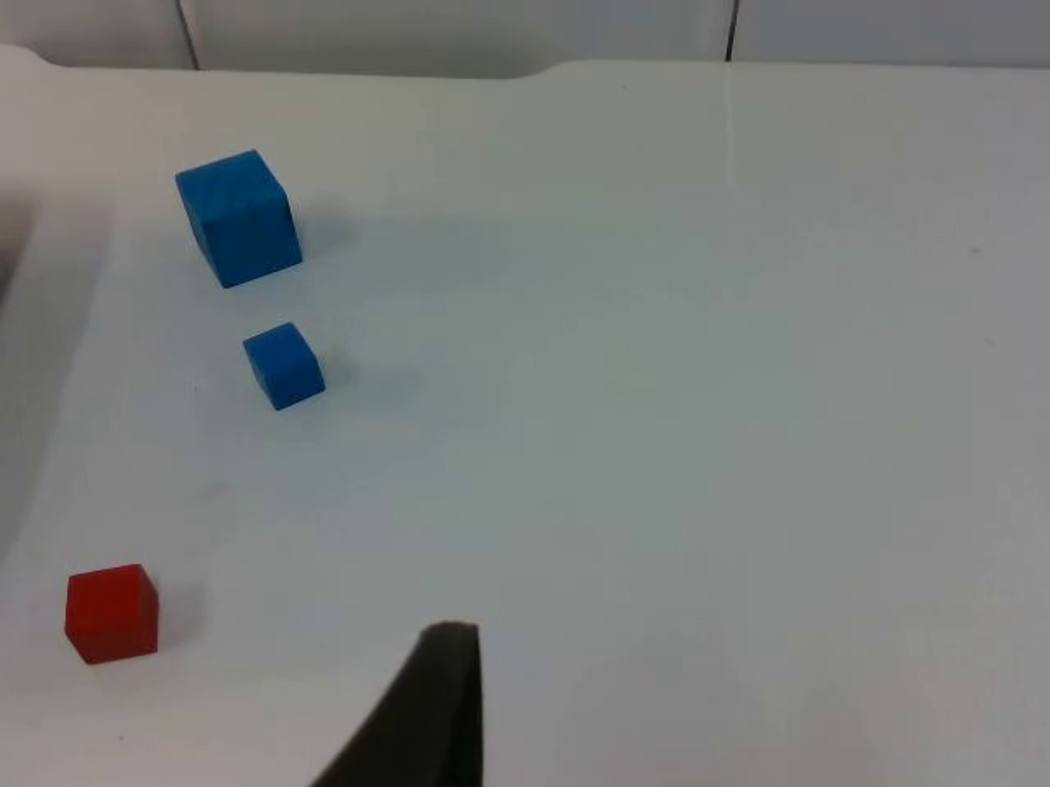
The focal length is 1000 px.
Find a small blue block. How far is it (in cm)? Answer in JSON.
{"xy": [286, 366], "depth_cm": 50.7}
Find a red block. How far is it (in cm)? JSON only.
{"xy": [112, 615], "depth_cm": 41.3}
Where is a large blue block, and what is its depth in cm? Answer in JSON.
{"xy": [240, 217], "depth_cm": 54.9}
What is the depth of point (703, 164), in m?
0.66
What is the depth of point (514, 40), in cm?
74.3
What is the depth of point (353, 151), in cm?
67.3
